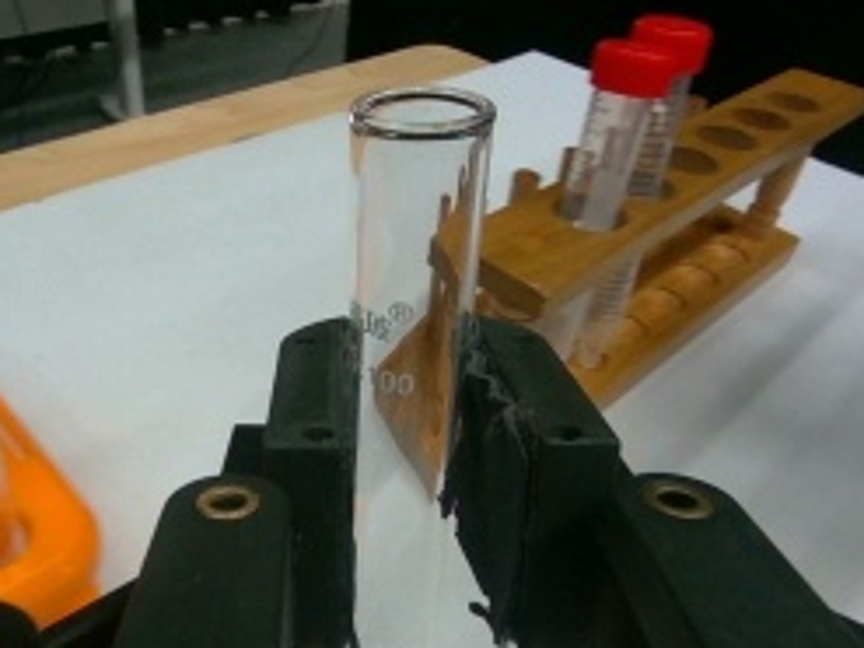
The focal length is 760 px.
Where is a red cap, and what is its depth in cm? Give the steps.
Pixel: (638, 68)
Endpoints: (591, 60), (674, 76)
Size in pixels = √((674 - 591)² + (76 - 60)²) = 85 px
Actual size ≈ 2.1 cm
Depth = focal length · actual size / size in pixels = 760 · 2.1 / 85 = 18.8 cm
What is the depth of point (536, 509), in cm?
7.1
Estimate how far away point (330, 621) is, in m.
0.083
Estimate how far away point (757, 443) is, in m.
0.279
